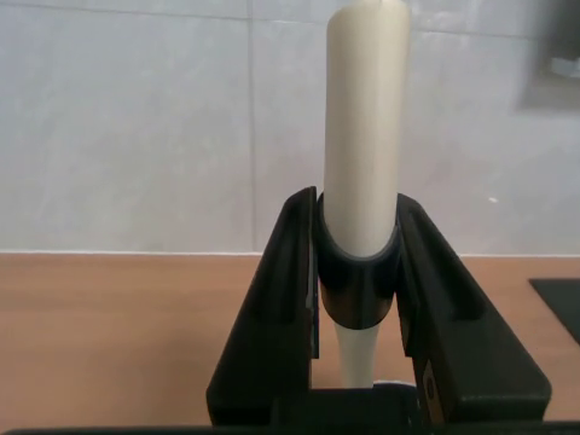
Question: Compute the depth of the point at column 198, row 209 in camera coordinates.
1. 389 mm 2. 1340 mm 3. 210 mm 4. 722 mm
Answer: 4

Question: how much further is the point at column 566, row 168 than the point at column 309, row 28 from the cam
1. 139 mm 2. 65 mm 3. 31 mm
Answer: 1

Question: Estimate how far from the lens the point at column 509, row 210 is.
1. 1301 mm 2. 752 mm
Answer: 2

Question: So is the point at column 62, row 123 further from the camera than 1200 mm, would you say?
1. Yes 2. No
Answer: 2

Question: What depth does the camera see the point at column 521, row 87 at?
1. 351 mm 2. 620 mm
Answer: 2

Question: What's the camera's distance to the point at column 112, row 184?
1. 383 mm 2. 690 mm 3. 1244 mm 4. 2244 mm
Answer: 2

